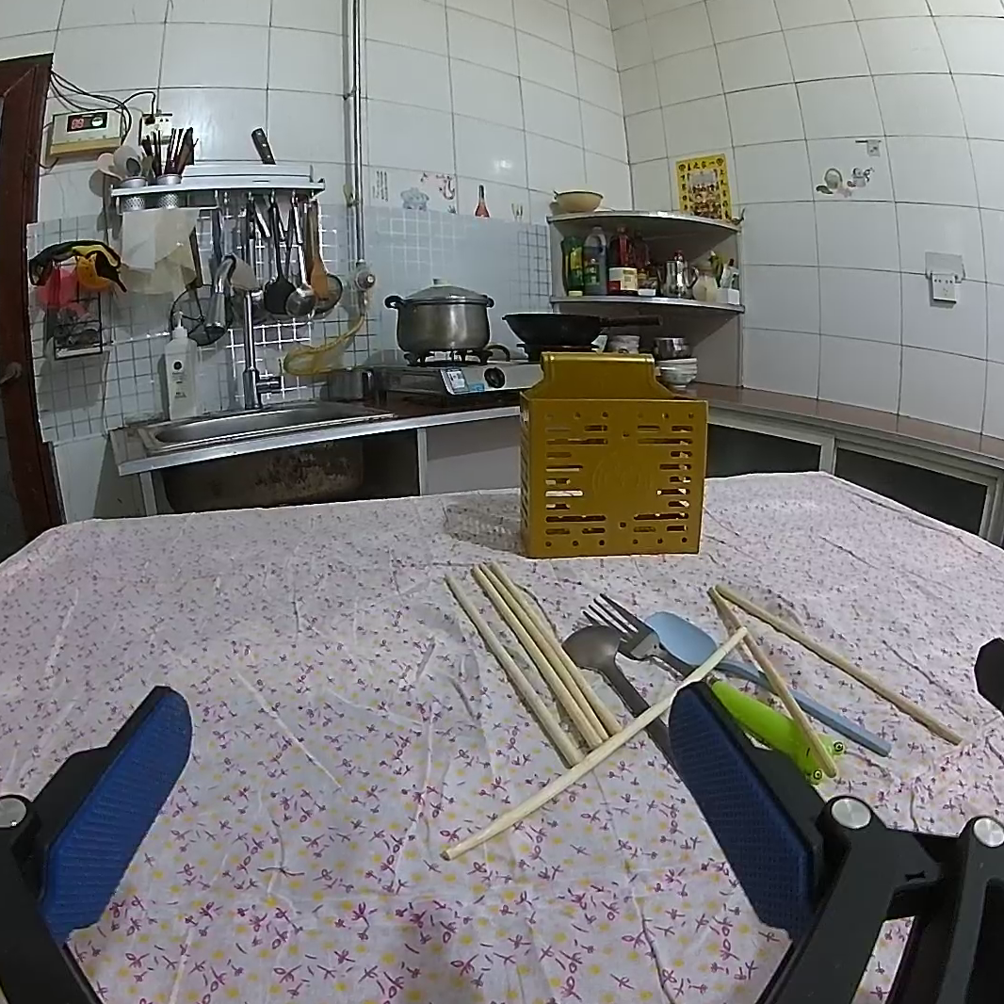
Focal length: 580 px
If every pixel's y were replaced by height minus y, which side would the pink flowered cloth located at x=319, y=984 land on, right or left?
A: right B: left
B
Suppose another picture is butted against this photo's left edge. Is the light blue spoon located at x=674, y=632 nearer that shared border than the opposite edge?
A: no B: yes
A
